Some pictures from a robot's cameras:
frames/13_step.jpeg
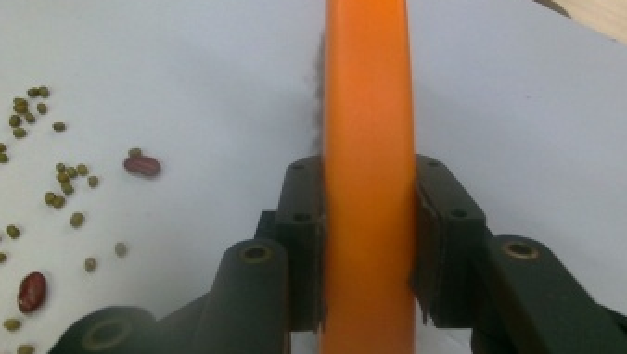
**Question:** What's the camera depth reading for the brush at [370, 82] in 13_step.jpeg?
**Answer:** 8.2 centimeters.

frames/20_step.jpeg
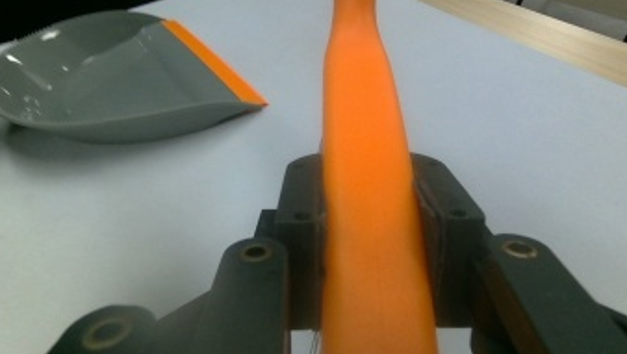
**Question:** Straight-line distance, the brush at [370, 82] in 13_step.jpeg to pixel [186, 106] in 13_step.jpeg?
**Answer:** 14.2 centimeters.

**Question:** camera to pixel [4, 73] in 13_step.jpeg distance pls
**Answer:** 20.7 centimeters.

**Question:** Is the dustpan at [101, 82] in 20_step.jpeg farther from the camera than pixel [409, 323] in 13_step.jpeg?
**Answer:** Yes.

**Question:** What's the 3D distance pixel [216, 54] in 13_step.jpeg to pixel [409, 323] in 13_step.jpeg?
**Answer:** 18.0 centimeters.

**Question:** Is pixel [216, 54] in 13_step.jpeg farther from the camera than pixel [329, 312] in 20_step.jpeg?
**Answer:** Yes.

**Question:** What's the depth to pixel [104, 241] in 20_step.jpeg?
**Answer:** 20.7 centimeters.

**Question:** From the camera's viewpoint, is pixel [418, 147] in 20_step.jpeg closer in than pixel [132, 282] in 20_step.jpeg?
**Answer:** No.

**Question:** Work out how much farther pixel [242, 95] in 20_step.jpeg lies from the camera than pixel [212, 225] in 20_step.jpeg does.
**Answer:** 6.9 centimeters.

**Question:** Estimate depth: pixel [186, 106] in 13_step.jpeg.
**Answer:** 20.2 centimeters.

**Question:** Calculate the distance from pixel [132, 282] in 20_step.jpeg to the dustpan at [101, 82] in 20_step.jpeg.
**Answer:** 19.3 centimeters.

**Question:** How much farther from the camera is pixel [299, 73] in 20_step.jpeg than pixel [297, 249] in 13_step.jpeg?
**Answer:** 22.6 centimeters.

